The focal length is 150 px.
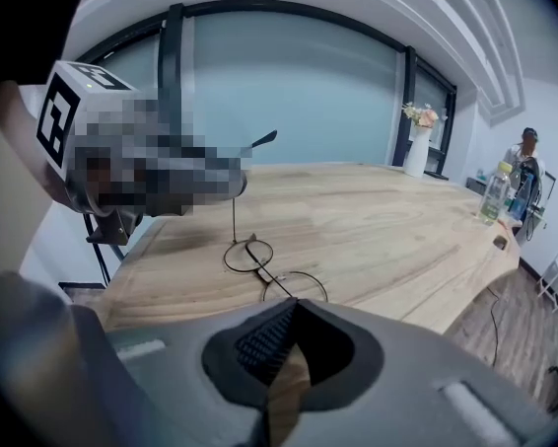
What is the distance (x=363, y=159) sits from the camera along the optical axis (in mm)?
1078

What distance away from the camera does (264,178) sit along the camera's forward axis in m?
0.449

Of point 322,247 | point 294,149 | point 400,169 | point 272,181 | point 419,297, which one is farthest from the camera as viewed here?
point 294,149

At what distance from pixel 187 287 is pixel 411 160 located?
0.871m

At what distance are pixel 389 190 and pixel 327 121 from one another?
841 mm

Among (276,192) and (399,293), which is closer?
(399,293)

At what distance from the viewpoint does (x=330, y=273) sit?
139 millimetres

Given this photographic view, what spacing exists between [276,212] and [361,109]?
120.0 centimetres

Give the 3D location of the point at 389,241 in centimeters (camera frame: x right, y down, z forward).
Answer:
(15.1, 2.4, 17.2)

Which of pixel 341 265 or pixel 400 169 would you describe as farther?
pixel 400 169

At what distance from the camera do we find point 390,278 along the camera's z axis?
0.123 meters

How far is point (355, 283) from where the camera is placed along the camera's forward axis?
0.125 meters

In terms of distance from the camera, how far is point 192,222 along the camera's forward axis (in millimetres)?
234

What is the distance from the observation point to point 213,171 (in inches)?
4.38

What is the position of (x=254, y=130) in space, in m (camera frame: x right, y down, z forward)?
(-0.165, -0.598, 0.885)

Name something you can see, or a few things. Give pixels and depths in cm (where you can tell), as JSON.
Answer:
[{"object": "person", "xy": [523, 157]}, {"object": "bottle", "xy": [489, 199]}, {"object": "wooden table", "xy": [371, 225], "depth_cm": 20.6}, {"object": "vase", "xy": [417, 150], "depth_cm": 47.2}, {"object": "glasses", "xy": [264, 272]}]

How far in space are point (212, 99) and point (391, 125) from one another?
1376mm

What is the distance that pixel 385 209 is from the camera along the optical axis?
250 millimetres
